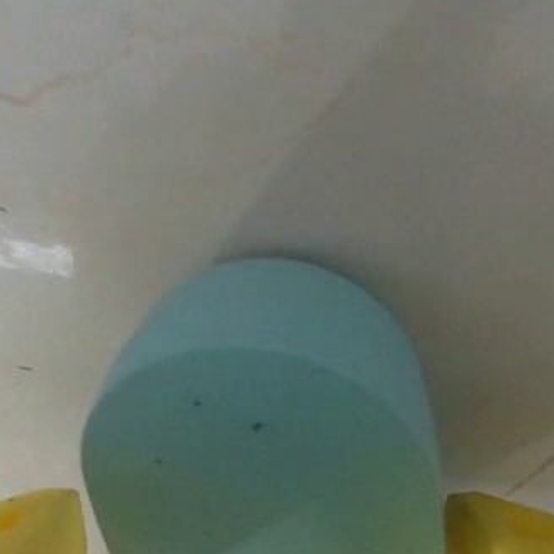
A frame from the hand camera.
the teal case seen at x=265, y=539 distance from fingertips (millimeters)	17
